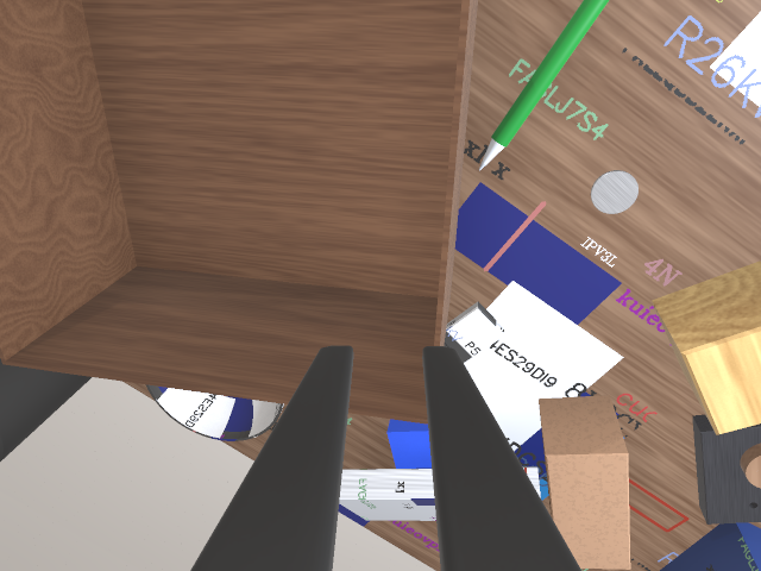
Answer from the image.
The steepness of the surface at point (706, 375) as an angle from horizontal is 0°.
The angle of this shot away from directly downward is 29°.
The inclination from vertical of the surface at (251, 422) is 18°.
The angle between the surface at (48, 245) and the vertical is 0°.
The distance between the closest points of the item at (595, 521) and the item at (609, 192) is 115 mm.
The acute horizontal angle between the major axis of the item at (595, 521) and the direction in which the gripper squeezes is 78°.
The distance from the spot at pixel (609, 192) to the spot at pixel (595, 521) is 184 mm.
